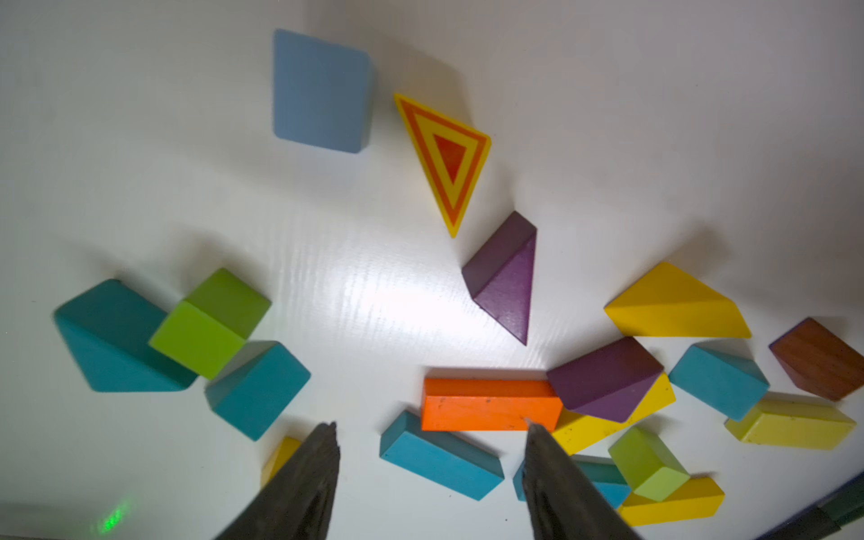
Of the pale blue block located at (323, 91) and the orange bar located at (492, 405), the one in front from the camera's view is the pale blue block.
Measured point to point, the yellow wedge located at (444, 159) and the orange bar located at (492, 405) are 142 millimetres apart.
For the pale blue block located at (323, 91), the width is 32 millimetres.
